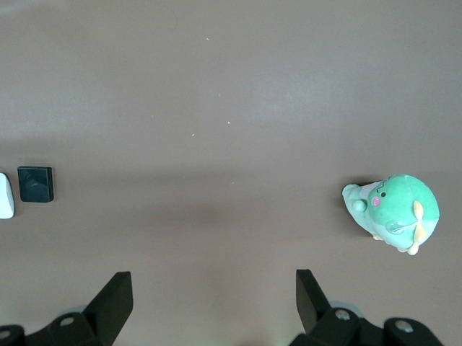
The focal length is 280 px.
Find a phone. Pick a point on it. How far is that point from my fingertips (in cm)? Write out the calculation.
Where the fingertips would meet: at (214, 275), depth ≈ 16.4 cm
Phone: at (36, 184), depth ≈ 63.8 cm
Forward = object depth - fingertip depth = 63.8 - 16.4 = 47.4 cm
Right of the fingertips ≈ -44.2 cm
Down from the fingertips ≈ -3.7 cm
Straight-line distance = √(forward² + right² + down²) = √(47.4² + (-44.2)² + (-3.7)²) = 64.9 cm
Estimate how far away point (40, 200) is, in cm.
64.6
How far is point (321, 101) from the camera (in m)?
0.583
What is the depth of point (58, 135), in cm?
63.7
